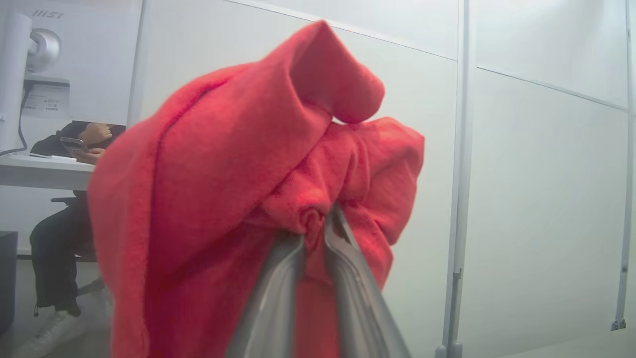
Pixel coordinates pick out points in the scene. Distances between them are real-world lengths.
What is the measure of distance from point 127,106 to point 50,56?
259 mm

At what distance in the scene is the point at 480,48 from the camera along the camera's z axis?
0.889 m

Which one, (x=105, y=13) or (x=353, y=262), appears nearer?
(x=353, y=262)

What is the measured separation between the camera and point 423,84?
0.829 meters

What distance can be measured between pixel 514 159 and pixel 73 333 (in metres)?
2.059

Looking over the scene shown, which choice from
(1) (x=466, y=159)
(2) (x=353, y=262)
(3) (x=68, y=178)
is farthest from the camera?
(1) (x=466, y=159)

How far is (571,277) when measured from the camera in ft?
3.313

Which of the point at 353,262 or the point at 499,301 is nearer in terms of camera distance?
the point at 353,262

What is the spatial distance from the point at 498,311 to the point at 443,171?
0.587m

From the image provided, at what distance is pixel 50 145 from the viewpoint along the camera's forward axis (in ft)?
1.812

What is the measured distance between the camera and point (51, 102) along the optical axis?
1.893 feet

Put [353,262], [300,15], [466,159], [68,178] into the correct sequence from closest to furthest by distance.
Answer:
[353,262]
[68,178]
[300,15]
[466,159]

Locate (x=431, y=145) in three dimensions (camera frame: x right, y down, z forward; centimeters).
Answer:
(38.4, -8.7, 81.9)

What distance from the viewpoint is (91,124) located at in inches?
22.15

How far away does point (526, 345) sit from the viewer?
92.7cm

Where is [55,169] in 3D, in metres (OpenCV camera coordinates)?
(-0.583, -0.006, 0.520)

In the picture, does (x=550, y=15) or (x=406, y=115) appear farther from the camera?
(x=550, y=15)

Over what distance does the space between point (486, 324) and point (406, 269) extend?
1.426ft

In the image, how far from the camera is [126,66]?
56.7cm

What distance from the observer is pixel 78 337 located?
106.9 cm

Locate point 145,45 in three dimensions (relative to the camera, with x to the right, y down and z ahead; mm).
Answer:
(-410, -303, 571)

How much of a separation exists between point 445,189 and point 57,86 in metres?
1.153

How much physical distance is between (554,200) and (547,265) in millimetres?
274
